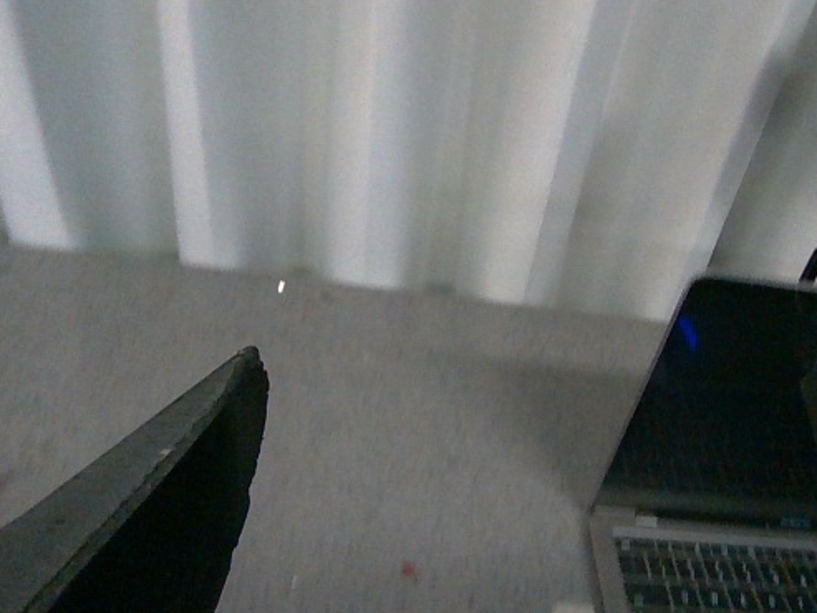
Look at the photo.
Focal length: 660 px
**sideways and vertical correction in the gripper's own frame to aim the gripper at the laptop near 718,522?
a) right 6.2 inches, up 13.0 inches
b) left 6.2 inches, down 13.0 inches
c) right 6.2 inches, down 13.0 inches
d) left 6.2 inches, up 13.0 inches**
c)

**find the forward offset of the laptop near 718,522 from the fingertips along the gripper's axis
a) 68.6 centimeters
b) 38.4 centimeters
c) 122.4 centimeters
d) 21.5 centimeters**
d)

